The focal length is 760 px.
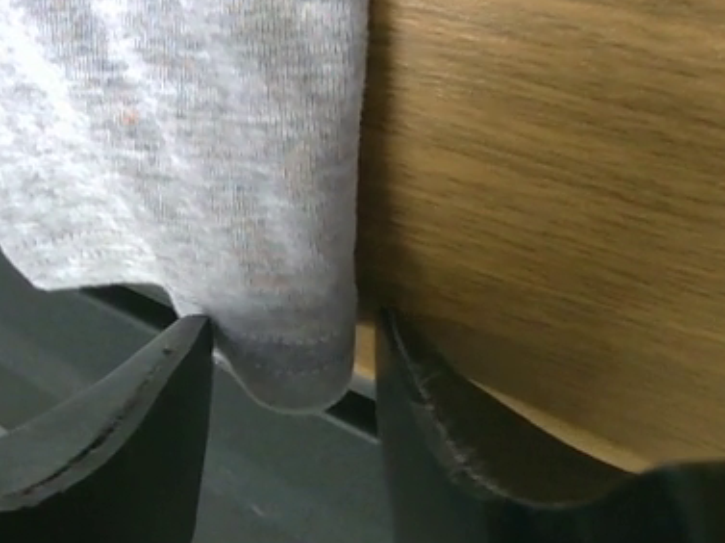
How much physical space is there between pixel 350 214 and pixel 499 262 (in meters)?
0.025

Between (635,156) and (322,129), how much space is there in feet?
0.145

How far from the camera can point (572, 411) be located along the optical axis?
0.454 feet

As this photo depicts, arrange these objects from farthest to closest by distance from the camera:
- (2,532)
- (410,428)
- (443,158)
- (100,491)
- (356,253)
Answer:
(356,253) > (443,158) > (410,428) > (100,491) > (2,532)

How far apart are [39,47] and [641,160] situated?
0.099 metres

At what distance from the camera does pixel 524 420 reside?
9.3 centimetres

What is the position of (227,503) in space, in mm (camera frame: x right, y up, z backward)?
(-44, -74, -247)

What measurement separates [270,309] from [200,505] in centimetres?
15.1

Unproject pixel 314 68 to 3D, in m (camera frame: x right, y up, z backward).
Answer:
(-0.007, 0.029, -0.108)

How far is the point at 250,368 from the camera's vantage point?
0.479 ft

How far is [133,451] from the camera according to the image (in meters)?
0.085

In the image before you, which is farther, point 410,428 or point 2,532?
point 410,428

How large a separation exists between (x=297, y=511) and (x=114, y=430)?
0.472 feet

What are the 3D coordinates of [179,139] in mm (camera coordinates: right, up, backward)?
(-30, 22, -122)

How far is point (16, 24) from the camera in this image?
0.417 ft

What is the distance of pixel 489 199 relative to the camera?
119mm

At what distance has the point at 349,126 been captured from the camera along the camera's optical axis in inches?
4.52

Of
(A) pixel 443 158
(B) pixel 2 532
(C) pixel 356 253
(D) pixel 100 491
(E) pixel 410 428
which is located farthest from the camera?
(C) pixel 356 253

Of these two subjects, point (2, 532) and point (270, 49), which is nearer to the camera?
point (2, 532)

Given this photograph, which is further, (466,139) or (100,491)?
(466,139)

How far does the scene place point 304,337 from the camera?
0.454 feet

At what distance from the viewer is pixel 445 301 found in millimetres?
138

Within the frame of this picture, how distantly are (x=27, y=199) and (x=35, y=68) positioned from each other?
0.120ft
